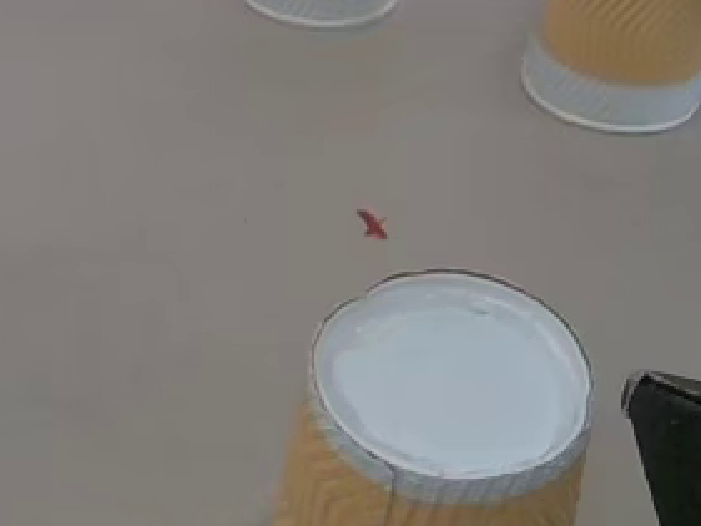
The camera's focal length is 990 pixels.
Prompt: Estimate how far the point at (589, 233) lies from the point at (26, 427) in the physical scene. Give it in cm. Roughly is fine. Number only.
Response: 20

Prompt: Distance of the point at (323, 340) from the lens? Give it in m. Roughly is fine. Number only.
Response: 0.18

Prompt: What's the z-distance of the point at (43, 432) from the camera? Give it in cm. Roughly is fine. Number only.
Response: 26

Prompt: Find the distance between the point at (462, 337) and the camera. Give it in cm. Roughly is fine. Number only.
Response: 18

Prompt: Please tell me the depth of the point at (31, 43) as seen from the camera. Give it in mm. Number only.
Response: 425

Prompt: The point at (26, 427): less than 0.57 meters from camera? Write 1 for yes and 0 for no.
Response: 1

